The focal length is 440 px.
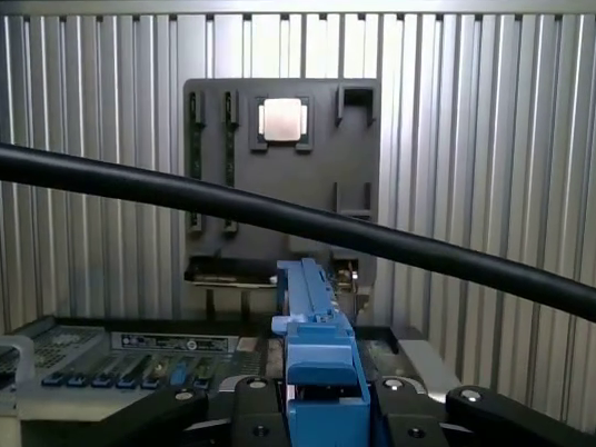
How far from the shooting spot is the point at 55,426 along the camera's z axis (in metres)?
0.370

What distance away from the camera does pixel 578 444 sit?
85 millimetres

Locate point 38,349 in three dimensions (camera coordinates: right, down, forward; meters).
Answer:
(-0.253, 0.123, 0.410)

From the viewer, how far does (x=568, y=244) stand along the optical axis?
1.567 ft

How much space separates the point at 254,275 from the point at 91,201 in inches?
8.40

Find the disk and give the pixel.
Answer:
(316, 334)

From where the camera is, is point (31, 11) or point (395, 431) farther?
point (31, 11)

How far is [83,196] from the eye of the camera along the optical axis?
47.6 centimetres

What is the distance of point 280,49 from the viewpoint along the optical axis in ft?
1.532

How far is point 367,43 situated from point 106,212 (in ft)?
1.103

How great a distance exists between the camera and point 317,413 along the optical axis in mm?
107

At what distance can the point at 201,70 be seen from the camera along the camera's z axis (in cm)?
46.6

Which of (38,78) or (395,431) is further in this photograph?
(38,78)

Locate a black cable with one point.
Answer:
[259, 210]

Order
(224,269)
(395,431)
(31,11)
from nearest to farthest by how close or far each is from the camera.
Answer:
(395,431) → (224,269) → (31,11)

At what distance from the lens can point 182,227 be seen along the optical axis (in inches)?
18.75

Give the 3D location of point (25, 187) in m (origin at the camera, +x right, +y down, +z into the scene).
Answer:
(-0.304, -0.040, 0.474)

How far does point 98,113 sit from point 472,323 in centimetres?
46.9

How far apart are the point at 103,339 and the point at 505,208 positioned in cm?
45.5
